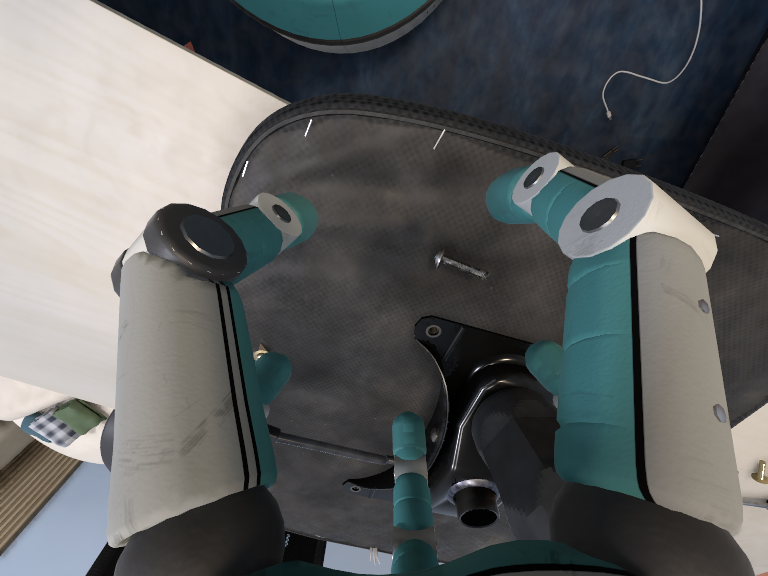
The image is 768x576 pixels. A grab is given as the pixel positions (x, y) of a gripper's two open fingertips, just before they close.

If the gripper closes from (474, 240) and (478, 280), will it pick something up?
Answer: Yes

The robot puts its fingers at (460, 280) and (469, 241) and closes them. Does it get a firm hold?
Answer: Yes

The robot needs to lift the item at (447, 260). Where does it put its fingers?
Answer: [[450, 277], [464, 240]]

